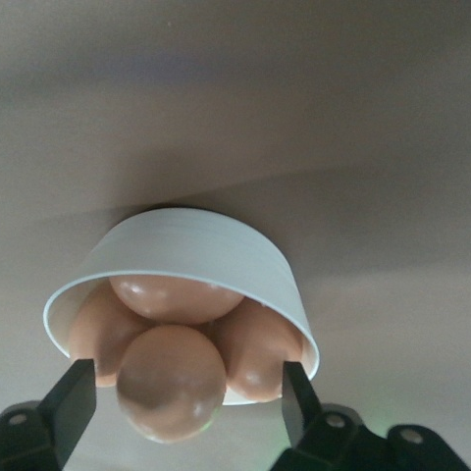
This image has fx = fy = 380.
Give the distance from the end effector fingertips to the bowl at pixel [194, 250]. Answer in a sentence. The bowl at pixel [194, 250] is located 6.4 cm from the end effector's fingertips.
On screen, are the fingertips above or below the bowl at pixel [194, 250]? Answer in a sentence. The fingertips appear below the bowl at pixel [194, 250] in the picture.
